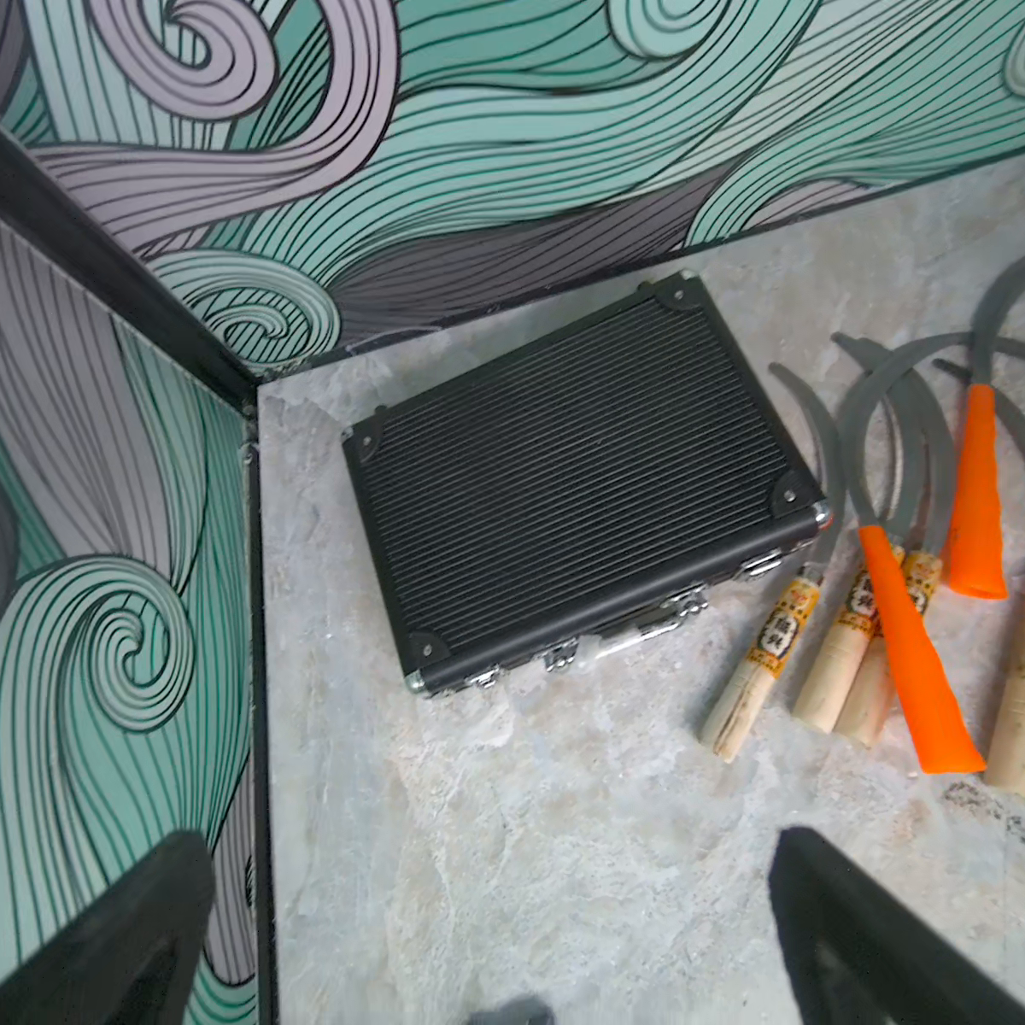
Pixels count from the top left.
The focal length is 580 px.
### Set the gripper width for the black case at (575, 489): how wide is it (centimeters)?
Roughly 29.4 cm

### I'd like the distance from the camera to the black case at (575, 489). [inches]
Roughly 15.7 in

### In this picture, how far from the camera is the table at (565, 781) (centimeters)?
Roughly 40.6 cm

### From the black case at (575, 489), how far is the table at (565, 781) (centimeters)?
Roughly 19.3 cm

